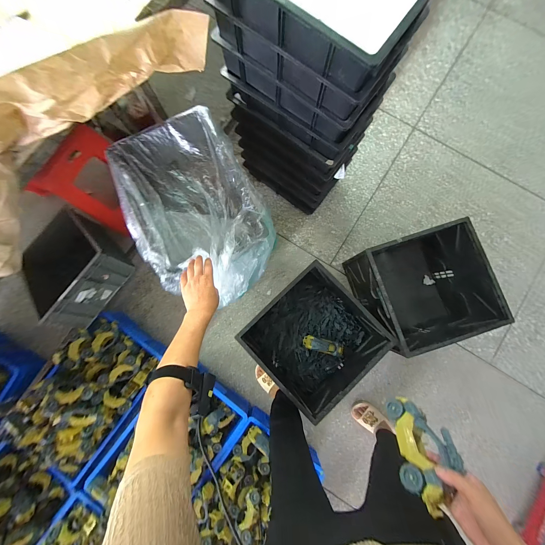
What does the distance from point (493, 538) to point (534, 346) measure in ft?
3.614

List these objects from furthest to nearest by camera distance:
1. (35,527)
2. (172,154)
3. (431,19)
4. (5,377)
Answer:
1. (431,19)
2. (5,377)
3. (35,527)
4. (172,154)

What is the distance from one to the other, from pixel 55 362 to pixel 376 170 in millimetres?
1734

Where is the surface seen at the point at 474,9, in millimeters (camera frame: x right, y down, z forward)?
(1036, -1352, 1193)

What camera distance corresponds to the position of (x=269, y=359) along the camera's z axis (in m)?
1.022

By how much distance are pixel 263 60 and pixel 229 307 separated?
93.3cm

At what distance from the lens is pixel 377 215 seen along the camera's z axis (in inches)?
47.73

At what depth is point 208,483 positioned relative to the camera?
92.3cm

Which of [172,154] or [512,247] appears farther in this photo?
[512,247]

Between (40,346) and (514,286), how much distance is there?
2.278m

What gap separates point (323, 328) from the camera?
1.023m

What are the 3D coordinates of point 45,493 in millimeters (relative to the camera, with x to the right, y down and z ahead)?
(-945, 919, 968)

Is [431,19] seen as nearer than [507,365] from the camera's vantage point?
No

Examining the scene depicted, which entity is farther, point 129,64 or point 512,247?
point 512,247

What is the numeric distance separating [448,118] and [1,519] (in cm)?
264.4

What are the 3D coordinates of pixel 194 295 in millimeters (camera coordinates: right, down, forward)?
(-173, 51, 514)

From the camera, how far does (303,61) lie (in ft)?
1.700

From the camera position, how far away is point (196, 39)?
472 mm

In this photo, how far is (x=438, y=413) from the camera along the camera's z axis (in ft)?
3.456

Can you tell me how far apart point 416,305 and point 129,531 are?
123.4 cm

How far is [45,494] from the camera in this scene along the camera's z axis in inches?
38.28

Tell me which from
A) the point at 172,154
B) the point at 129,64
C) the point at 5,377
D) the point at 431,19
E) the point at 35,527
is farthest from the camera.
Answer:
the point at 431,19

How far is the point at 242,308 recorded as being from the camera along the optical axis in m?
1.171
